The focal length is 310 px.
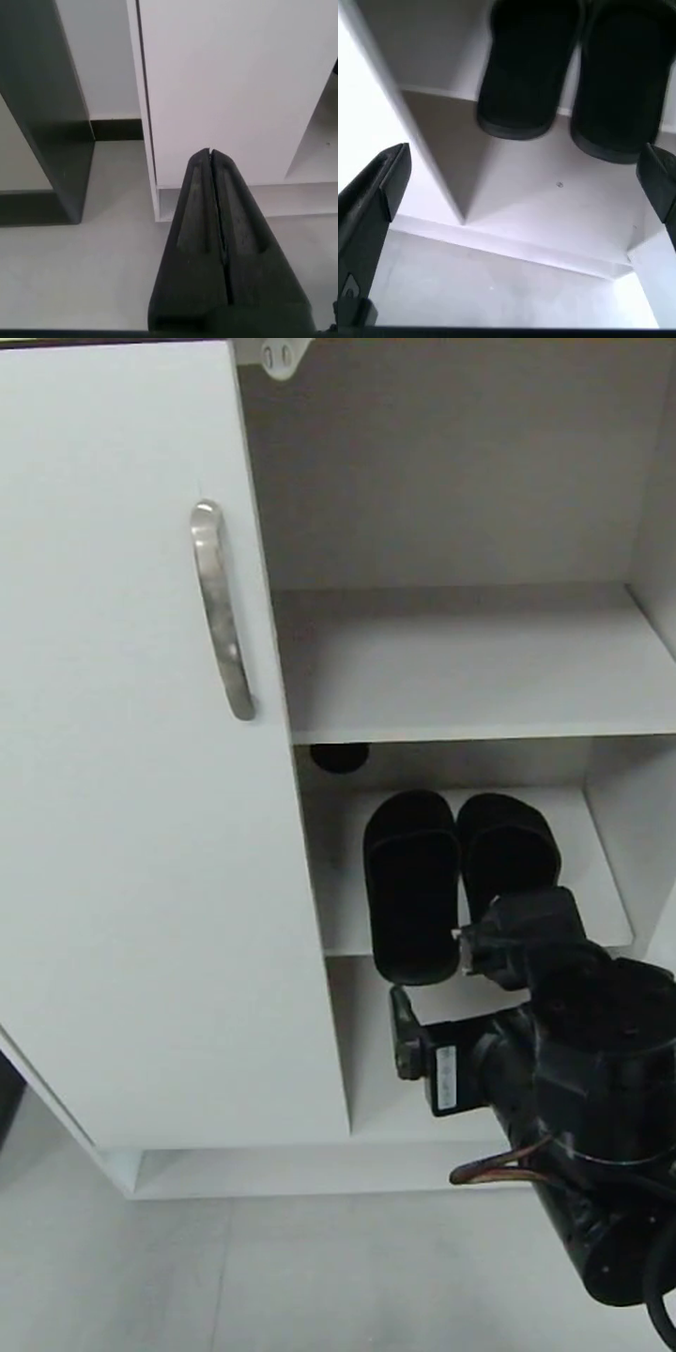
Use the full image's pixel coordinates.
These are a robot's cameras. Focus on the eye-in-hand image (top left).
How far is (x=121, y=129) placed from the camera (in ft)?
2.688

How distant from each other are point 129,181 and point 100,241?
16.8 centimetres

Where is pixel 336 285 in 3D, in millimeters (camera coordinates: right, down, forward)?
(334, 233, 584)

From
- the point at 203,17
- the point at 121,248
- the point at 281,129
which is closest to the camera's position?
the point at 203,17

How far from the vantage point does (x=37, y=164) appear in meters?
0.520

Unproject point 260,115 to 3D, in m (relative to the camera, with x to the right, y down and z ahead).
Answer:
(0.136, -0.080, 0.448)

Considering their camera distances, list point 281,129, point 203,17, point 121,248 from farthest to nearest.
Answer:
point 121,248 > point 281,129 > point 203,17

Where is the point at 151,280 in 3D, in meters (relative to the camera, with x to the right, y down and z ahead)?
(-0.033, 0.219, 0.602)

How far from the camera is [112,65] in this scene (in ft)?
2.247

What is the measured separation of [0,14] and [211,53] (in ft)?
0.891

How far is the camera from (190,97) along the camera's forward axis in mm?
420

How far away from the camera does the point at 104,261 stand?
63.2 cm

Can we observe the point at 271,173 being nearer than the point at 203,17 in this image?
No

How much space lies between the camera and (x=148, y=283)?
59.6cm

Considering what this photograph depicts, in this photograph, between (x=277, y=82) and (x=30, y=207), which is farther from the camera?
(x=30, y=207)

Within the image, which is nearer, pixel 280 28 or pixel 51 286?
pixel 280 28

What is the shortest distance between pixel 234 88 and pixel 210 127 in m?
0.075

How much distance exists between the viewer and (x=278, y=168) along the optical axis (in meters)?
0.545

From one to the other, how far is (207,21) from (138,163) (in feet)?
1.629

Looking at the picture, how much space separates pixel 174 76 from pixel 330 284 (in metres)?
0.508

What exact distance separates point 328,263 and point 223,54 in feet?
1.619

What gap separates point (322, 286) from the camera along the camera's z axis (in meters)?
0.585

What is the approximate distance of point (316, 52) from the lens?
371 millimetres
